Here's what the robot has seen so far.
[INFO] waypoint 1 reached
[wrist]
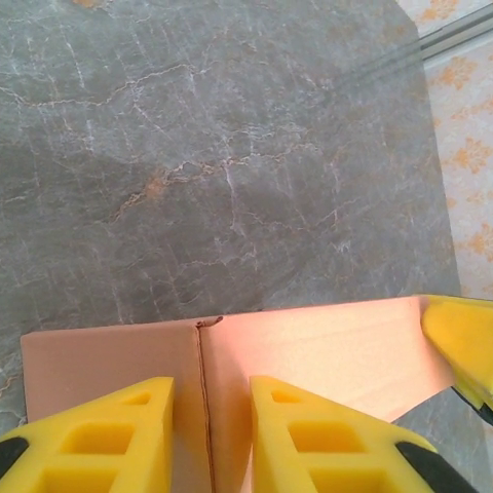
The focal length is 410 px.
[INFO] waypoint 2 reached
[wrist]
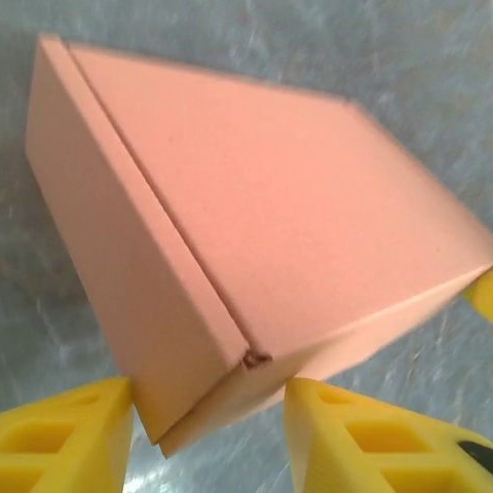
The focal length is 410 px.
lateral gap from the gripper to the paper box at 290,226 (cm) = 2.0 to the right
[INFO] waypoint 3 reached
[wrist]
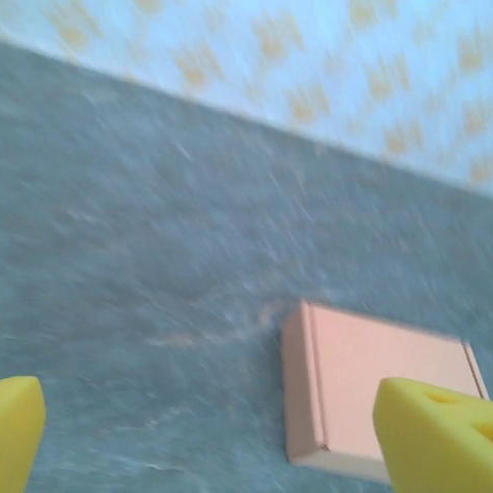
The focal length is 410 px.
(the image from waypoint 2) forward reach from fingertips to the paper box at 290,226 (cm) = 2.2
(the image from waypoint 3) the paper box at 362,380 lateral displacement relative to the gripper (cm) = 10.6 to the right
